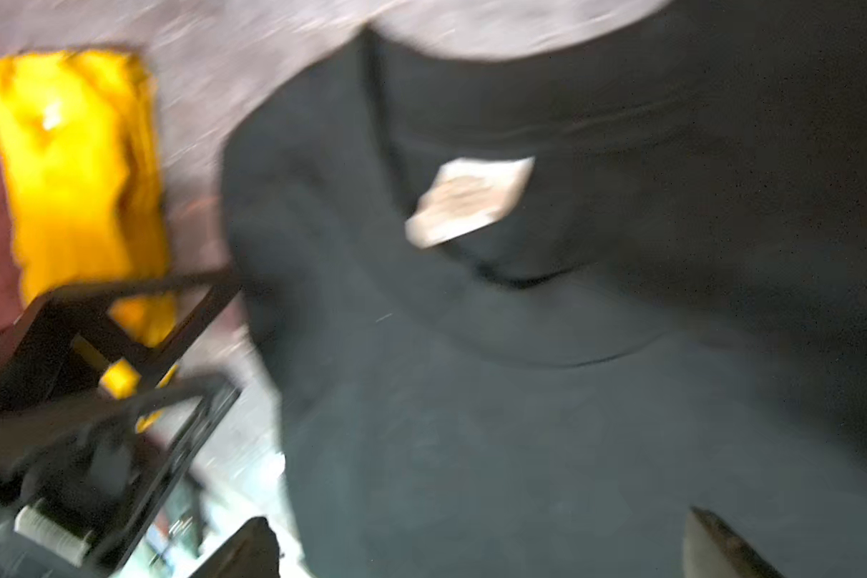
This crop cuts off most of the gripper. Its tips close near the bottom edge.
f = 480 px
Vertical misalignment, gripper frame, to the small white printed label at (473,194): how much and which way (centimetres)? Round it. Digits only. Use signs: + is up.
3
